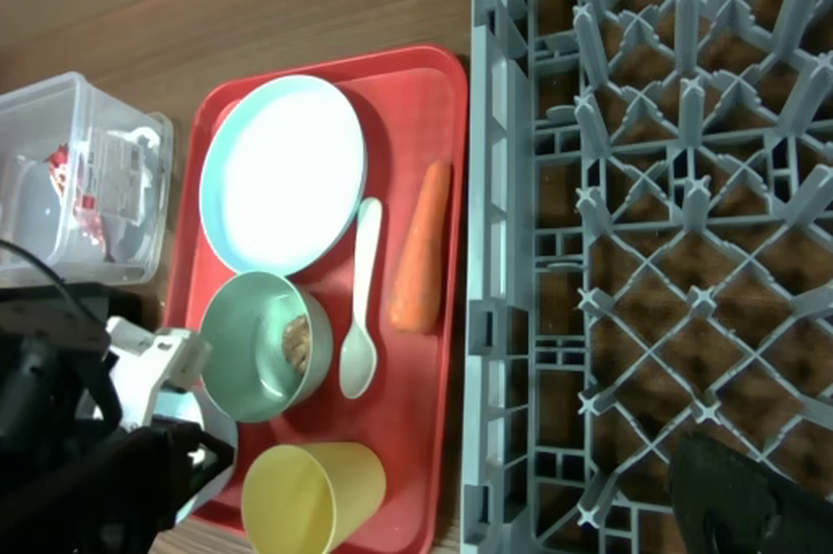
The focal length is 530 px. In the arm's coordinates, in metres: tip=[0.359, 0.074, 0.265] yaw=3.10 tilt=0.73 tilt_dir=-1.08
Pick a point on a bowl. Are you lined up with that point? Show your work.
Bowl: pixel (256, 384)
Spot straight below the gripper: (579, 392)
Error right in the image ≈ -0.272 m
Error up in the image ≈ -0.007 m
Image right, in the arm's axes = (cos(yaw), sin(yaw)) = (cos(3.10), sin(3.10)) = (-0.999, 0.042)
Image up, in the arm's axes = (-sin(yaw), cos(yaw)) = (-0.042, -0.999)
Move = error right × image right + error up × image up = -0.272 × (-0.999, 0.042) + (-0.007) × (-0.042, -0.999) = (0.272, -0.004) m
New position = tip + move = (0.359, 0.074) + (0.272, -0.004) = (0.631, 0.070) m
Length of the move = √(0.272² + (-0.004)²) = 0.272 m
Lined up (within 0.02 m)? 0.272 ≥ 0.02, so no
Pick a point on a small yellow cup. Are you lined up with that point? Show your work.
Small yellow cup: pixel (297, 480)
Spot straight below the gripper: (579, 392)
Error right in the image ≈ -0.192 m
Error up in the image ≈ -0.067 m
Image right, in the arm's axes = (cos(yaw), sin(yaw)) = (cos(3.10), sin(3.10)) = (-0.999, 0.042)
Image up, in the arm's axes = (-sin(yaw), cos(yaw)) = (-0.042, -0.999)
Move = error right × image right + error up × image up = -0.192 × (-0.999, 0.042) + (-0.067) × (-0.042, -0.999) = (0.195, 0.059) m
New position = tip + move = (0.359, 0.074) + (0.195, 0.059) = (0.554, 0.133) m
Length of the move = √(0.195² + 0.059²) = 0.204 m
Lined up (within 0.02 m)? 0.204 ≥ 0.02, so no
